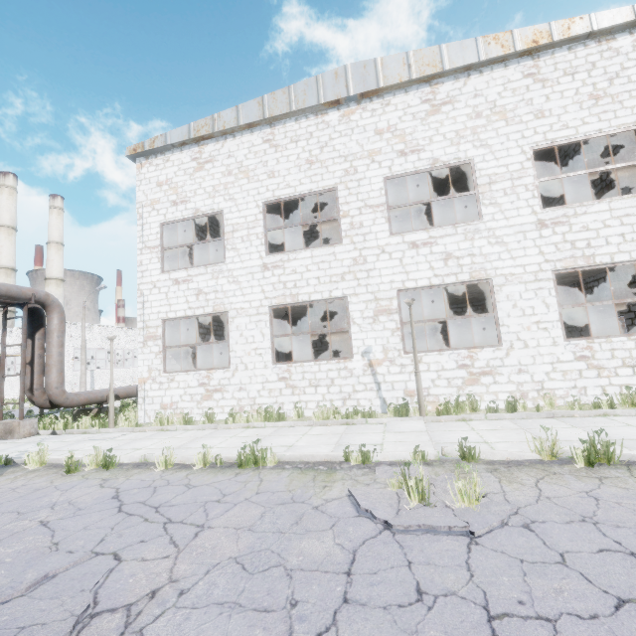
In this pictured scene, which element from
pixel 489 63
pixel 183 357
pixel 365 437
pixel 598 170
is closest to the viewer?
pixel 365 437

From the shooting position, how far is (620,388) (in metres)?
8.75

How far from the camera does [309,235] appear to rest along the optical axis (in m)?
21.4

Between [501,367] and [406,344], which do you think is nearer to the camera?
[501,367]

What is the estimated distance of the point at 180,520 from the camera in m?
4.01

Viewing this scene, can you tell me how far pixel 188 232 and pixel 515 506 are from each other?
54.9 ft

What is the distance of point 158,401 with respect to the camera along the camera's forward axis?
12.1 meters

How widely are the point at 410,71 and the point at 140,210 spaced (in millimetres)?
11544

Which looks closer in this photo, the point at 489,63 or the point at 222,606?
the point at 222,606

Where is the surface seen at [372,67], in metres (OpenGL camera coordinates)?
(1.90, 8.82, -11.18)

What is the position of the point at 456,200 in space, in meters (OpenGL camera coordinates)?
(8.43, 7.16, -19.34)

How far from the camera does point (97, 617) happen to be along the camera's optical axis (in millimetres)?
2500

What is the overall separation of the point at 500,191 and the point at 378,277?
15.2 ft

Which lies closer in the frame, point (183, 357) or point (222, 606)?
point (222, 606)

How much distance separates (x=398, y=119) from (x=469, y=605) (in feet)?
41.5

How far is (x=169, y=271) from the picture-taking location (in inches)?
499

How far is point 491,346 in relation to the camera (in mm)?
9648

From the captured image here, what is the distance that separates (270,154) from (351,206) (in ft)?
12.8

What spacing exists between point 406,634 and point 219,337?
56.0 feet

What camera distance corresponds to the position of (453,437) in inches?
264

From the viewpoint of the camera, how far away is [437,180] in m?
18.1

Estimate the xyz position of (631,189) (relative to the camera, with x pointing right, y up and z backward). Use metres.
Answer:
(10.76, 4.42, -10.91)

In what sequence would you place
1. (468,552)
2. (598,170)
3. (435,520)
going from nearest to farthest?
(468,552)
(435,520)
(598,170)
